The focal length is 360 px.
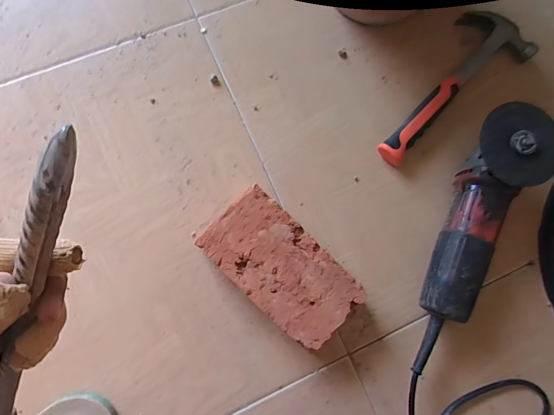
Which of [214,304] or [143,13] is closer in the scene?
[214,304]

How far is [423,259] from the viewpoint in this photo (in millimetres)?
475

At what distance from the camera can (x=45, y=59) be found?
483 mm

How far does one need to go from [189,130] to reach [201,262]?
6.84 inches

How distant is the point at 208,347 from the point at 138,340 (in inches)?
3.34

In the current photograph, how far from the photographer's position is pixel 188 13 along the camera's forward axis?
510mm

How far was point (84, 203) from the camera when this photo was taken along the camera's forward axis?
457 millimetres

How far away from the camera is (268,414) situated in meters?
0.444

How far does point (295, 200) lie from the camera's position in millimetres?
484

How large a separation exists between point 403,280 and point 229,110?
32.3 cm

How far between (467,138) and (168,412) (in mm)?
523

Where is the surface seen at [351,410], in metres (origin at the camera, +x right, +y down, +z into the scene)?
(0.091, 0.248, 0.446)

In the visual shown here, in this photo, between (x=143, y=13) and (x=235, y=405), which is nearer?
(x=235, y=405)

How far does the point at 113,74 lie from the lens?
48.8 centimetres

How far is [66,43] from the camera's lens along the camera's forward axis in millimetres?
489

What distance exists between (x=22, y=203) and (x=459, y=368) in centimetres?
59.1

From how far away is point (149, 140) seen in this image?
478mm

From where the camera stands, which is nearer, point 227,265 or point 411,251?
point 227,265

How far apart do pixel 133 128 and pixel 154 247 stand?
16.0 centimetres

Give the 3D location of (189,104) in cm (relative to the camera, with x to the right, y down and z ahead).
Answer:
(-11.7, -13.9, 48.9)

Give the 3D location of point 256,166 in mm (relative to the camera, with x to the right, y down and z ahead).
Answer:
(-27, -54, 484)
